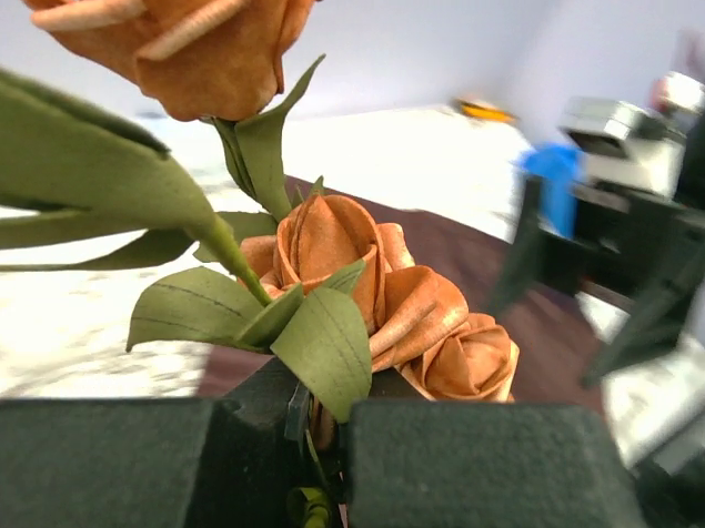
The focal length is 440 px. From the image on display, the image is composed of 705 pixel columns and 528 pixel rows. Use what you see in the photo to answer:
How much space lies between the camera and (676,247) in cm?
26.6

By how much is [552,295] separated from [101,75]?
0.747 metres

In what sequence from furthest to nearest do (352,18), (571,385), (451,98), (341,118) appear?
(451,98)
(341,118)
(352,18)
(571,385)

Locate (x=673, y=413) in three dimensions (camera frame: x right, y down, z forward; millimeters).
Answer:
(507, 236, 672)

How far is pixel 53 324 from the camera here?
49.4cm

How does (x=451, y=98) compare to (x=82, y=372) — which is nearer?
(x=82, y=372)

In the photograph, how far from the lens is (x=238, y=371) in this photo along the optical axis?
516mm

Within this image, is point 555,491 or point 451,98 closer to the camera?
point 555,491

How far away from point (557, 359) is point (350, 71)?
58.7cm

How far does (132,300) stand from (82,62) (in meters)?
0.311

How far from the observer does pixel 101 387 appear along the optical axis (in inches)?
18.62

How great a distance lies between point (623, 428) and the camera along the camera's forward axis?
0.631m

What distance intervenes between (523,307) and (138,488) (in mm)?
724

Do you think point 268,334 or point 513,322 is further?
point 513,322

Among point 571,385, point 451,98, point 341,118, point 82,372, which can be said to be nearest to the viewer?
point 82,372

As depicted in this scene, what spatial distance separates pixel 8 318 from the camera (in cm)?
48.4

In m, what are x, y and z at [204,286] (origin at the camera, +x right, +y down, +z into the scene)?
(-0.034, 0.005, 0.101)

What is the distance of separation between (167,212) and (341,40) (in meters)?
0.728

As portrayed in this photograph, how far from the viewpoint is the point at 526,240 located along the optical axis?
0.343m

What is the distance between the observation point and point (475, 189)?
0.828 m

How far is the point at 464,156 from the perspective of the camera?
87.3 centimetres

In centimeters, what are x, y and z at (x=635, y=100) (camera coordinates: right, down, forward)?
(51.1, -29.5, 77.4)

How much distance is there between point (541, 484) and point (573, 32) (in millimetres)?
1018
